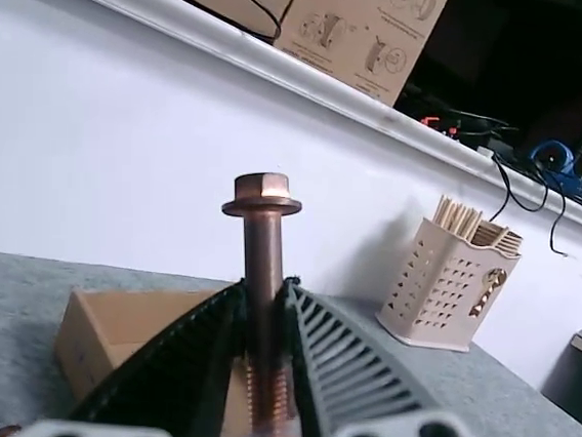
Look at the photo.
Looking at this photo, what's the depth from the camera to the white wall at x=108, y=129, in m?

Approximately 0.444 m.

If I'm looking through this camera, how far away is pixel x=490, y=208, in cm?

Approximately 81.7 cm.

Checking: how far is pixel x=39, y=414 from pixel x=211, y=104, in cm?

Approximately 32.5 cm.

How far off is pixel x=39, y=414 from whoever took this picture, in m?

Approximately 0.280 m.

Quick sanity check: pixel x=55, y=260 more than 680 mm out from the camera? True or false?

False.

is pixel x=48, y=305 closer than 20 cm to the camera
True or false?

False.

